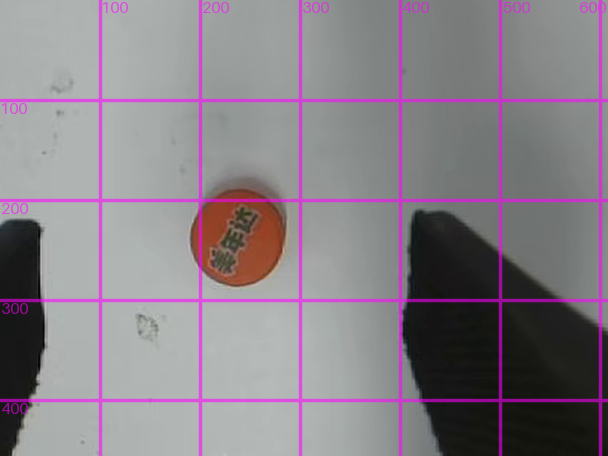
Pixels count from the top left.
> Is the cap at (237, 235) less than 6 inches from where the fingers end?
Yes.
